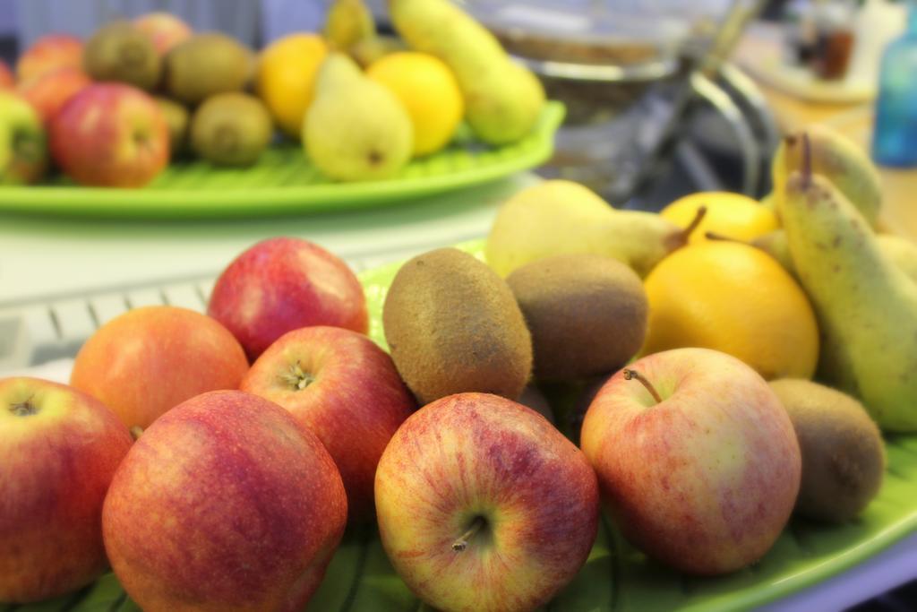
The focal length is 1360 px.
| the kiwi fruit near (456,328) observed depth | 49cm |
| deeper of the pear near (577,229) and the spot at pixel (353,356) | the pear near (577,229) |
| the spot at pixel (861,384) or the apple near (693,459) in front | the apple near (693,459) |
